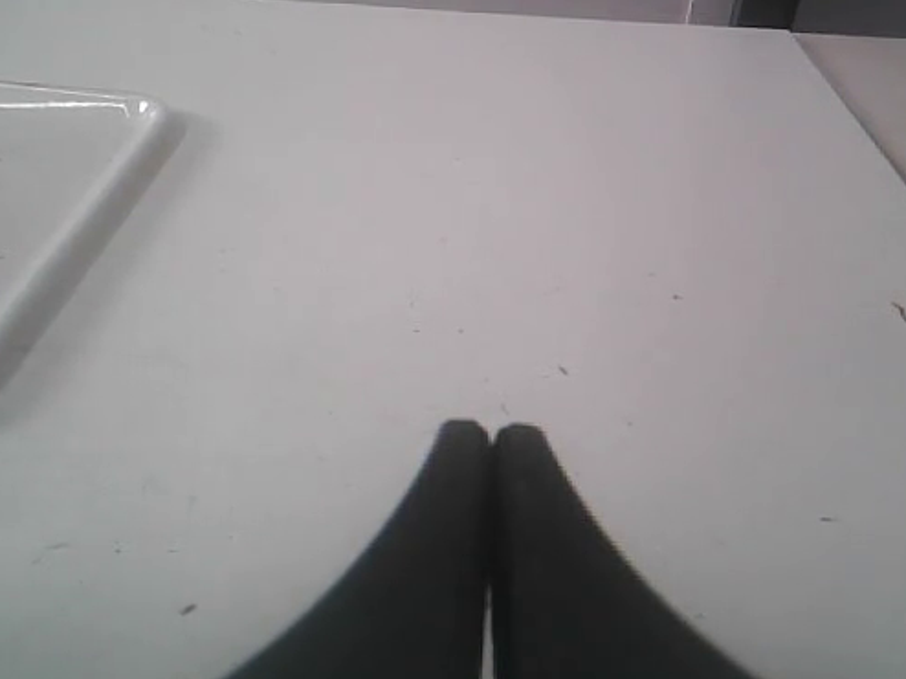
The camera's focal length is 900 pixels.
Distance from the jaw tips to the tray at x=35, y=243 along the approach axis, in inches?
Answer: 11.9 in.
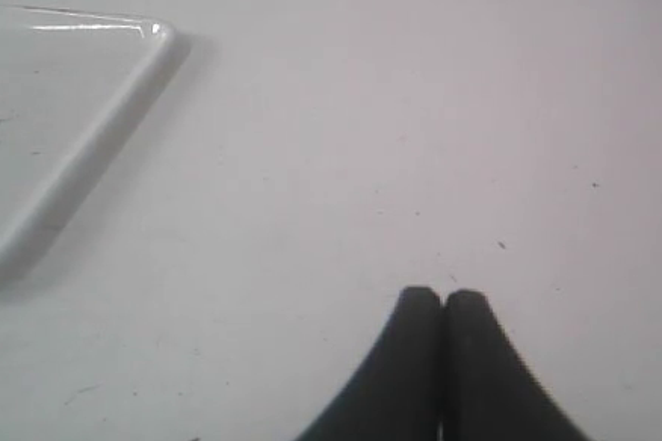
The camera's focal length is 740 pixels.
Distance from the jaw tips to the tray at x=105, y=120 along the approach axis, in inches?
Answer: 12.5 in.
